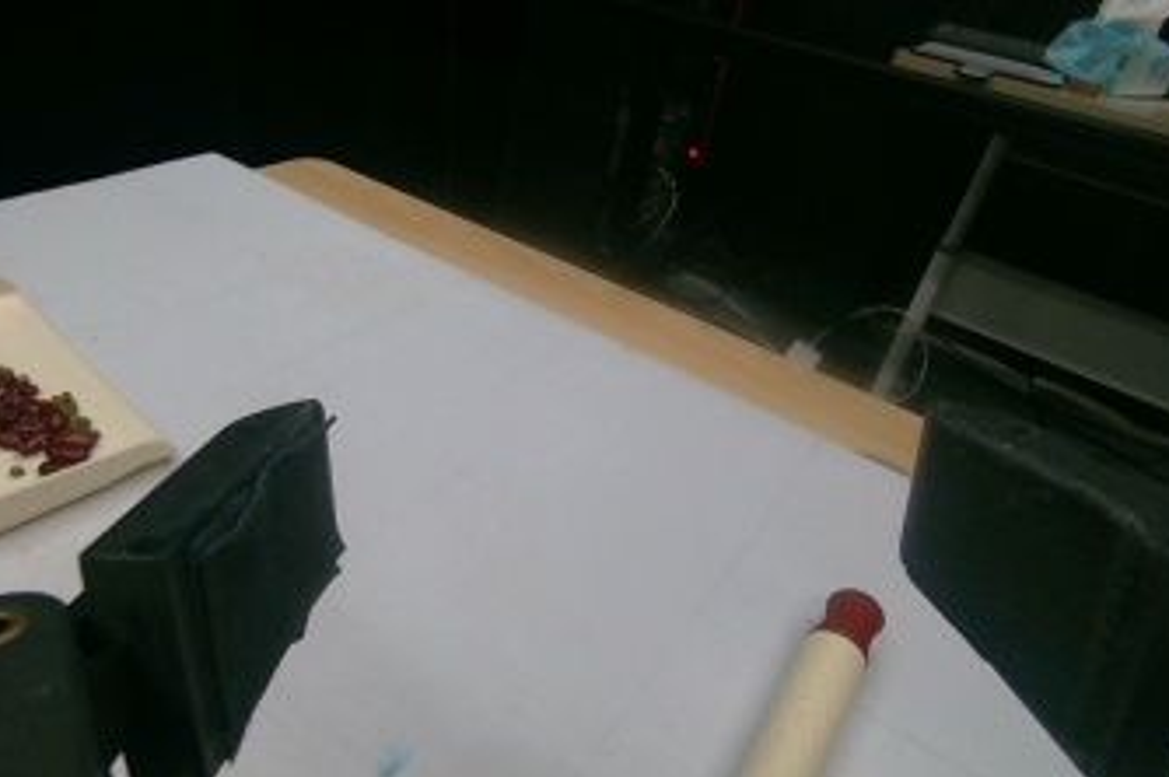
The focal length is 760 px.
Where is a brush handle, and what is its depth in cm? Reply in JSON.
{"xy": [841, 638], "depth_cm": 26.5}
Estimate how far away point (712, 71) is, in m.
1.77
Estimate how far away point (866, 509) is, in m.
0.36
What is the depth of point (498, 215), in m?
1.54
